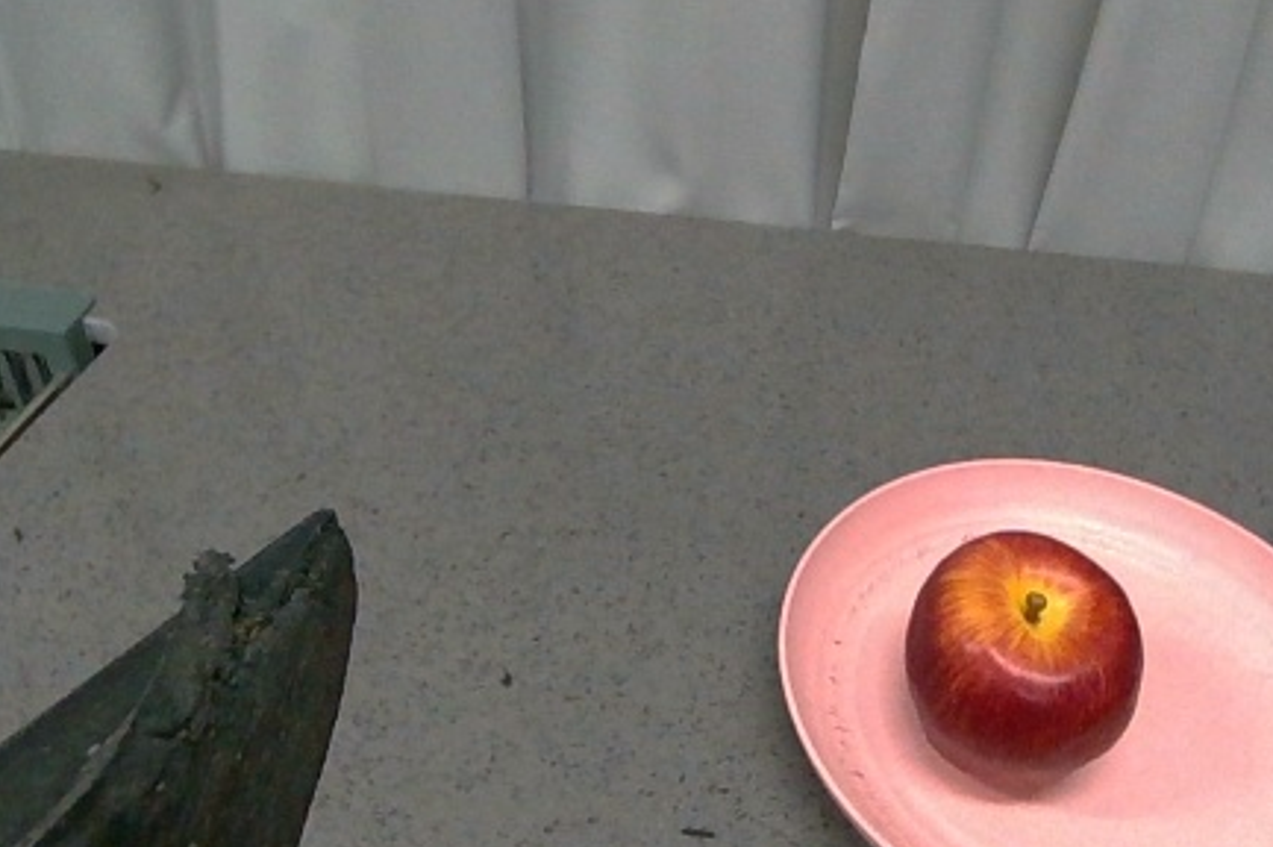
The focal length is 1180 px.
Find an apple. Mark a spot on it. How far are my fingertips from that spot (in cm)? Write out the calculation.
Where the fingertips would meet: pixel (843, 555), depth ≈ 10.2 cm
Apple: pixel (1024, 648), depth ≈ 37.9 cm
Forward = object depth - fingertip depth = 37.9 - 10.2 = 27.7 cm
Right of the fingertips ≈ 8.7 cm
Down from the fingertips ≈ 8.1 cm
Total distance = √(forward² + right² + down²) = √(27.7² + 8.7² + 8.1²) = 30.1 cm
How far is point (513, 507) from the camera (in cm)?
52.5
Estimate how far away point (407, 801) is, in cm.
39.9
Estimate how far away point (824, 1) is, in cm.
68.4
